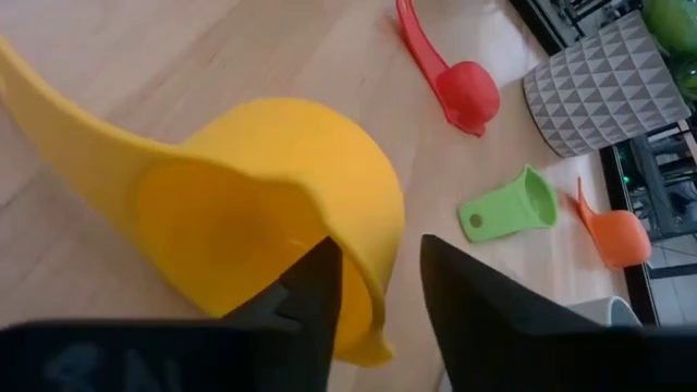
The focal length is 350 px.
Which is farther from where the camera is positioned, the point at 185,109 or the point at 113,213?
the point at 185,109

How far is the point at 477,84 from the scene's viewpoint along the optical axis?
294mm

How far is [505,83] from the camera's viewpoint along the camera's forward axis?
0.427 metres

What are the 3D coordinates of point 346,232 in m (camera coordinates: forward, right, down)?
(0.075, -0.001, 0.008)

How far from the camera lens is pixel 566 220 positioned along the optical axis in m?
0.398

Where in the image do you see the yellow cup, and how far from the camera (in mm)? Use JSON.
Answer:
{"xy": [272, 218], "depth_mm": 126}

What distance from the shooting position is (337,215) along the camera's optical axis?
7.4 centimetres

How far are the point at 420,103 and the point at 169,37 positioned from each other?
0.184m

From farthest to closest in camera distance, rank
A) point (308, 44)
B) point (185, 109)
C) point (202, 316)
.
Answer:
point (308, 44)
point (185, 109)
point (202, 316)

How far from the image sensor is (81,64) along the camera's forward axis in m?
0.128

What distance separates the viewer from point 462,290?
0.076 metres

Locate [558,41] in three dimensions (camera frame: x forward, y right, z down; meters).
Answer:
(0.575, 0.342, -0.253)

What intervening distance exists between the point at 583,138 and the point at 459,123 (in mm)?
218

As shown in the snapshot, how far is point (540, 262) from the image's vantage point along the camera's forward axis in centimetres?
31.6

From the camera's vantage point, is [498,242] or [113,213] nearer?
[113,213]

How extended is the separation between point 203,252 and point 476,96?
252 millimetres

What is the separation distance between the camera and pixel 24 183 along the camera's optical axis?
0.105 m

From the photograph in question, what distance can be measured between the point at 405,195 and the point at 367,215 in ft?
0.474
